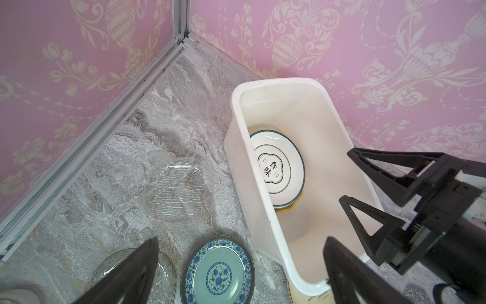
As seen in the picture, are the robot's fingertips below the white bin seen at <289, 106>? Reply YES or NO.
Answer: YES
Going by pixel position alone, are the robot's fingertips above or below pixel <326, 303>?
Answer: above
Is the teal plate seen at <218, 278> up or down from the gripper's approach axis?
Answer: down
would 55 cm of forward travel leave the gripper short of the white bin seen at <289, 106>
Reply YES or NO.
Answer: NO
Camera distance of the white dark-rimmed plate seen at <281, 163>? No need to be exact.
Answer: about 44 cm
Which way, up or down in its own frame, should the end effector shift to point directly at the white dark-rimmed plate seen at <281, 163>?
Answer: down
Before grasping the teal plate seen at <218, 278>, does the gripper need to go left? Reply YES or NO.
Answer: YES
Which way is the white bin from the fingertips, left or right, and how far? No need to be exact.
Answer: right 12 cm
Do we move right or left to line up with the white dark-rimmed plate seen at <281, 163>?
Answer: right
